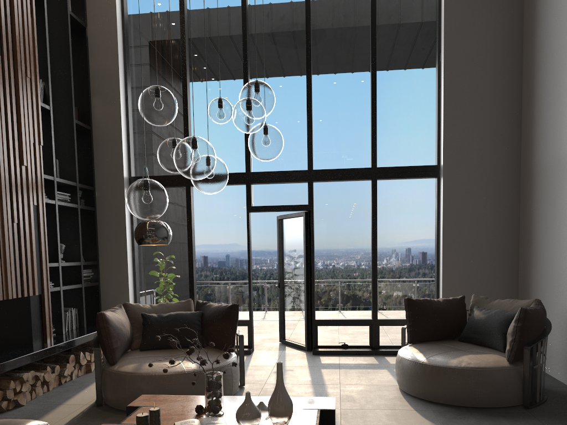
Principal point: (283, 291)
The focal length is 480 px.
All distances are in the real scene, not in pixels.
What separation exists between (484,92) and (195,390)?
5064mm

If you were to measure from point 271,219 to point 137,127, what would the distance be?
17597 millimetres

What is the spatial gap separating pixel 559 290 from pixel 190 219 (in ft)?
15.3

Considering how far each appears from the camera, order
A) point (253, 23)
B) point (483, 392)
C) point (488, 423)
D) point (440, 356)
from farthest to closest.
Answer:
point (253, 23)
point (440, 356)
point (483, 392)
point (488, 423)

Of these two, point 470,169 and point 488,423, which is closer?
point 488,423

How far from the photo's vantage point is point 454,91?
20.1 feet

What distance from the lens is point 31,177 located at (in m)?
5.10

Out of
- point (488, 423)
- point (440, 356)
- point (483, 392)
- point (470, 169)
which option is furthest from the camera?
point (470, 169)

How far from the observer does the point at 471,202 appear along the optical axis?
20.4 feet

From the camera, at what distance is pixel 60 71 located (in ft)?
20.3

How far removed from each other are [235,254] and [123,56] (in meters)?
3.15

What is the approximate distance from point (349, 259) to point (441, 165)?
67.1 inches

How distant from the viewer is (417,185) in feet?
21.5

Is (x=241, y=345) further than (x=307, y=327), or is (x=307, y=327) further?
(x=307, y=327)

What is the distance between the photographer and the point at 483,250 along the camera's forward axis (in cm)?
626

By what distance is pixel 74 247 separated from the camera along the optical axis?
20.8 feet

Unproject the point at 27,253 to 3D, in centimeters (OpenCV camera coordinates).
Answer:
(-264, -39, 500)

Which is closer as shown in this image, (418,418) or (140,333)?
(418,418)

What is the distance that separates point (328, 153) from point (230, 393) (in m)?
3.66

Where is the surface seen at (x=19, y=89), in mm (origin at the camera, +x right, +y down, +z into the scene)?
(-2652, -2028, 4862)

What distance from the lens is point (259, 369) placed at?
5843 millimetres

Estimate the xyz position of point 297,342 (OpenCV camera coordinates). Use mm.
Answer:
(201, 764, 7187)

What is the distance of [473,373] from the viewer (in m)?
4.22
